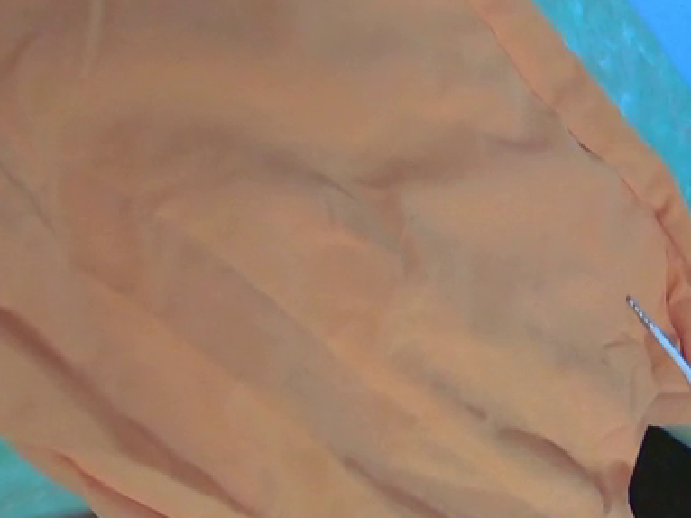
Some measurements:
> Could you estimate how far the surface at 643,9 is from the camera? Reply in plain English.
From the look of it, the surface at 643,9 is 464 mm from the camera.
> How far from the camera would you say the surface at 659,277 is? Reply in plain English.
The z-distance from the camera to the surface at 659,277 is 461 mm.
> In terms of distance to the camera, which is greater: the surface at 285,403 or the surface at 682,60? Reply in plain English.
Of the pair the surface at 285,403 and the surface at 682,60, the one farther out is the surface at 682,60.
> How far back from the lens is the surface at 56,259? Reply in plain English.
From where the picture was taken, the surface at 56,259 is about 205 mm away.
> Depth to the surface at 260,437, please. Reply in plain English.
The camera is separated from the surface at 260,437 by 256 mm.
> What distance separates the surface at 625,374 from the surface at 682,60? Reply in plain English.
The straight-line distance between the surface at 625,374 and the surface at 682,60 is 222 mm.
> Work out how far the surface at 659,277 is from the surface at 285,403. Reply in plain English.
The real-world distance between the surface at 659,277 and the surface at 285,403 is approximately 296 mm.
